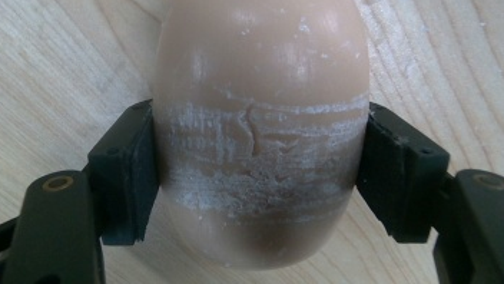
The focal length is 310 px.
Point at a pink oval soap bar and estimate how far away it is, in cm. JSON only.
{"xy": [261, 83], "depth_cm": 6.0}
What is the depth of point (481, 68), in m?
0.10
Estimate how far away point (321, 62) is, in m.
0.06
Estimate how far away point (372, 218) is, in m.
0.12
